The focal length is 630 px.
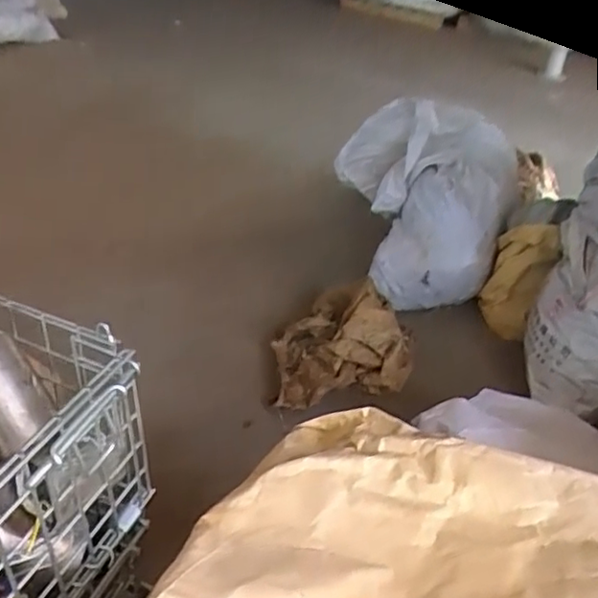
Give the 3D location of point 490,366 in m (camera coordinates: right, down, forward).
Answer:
(0.518, 0.183, 1.711)

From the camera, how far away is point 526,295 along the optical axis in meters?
1.734

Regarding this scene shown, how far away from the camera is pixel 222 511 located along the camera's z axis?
2.519 ft

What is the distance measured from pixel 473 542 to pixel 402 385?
2.899 feet

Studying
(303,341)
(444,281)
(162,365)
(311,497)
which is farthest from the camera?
(162,365)

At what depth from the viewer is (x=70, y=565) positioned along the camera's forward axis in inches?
28.73

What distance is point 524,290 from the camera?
1.735 metres

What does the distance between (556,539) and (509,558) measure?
0.063m

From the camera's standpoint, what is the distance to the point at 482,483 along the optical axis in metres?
0.799

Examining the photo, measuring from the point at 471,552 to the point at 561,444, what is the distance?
557mm

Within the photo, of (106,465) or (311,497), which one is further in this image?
(311,497)

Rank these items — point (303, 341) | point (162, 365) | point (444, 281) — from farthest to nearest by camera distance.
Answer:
point (162, 365)
point (444, 281)
point (303, 341)

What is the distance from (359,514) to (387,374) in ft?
2.609

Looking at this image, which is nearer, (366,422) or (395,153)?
(366,422)

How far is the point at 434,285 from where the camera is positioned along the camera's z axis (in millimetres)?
1814

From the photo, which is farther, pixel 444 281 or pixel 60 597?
pixel 444 281

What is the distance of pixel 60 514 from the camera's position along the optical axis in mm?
663

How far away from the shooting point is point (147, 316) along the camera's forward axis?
2024mm

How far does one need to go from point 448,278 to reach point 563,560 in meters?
1.134

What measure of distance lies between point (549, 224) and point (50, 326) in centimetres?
133.3

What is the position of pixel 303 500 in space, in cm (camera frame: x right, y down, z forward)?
(0.5, 25.4, 79.4)

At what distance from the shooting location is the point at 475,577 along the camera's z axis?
0.711 meters

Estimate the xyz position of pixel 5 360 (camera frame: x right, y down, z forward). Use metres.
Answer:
(-0.336, 0.071, 0.724)
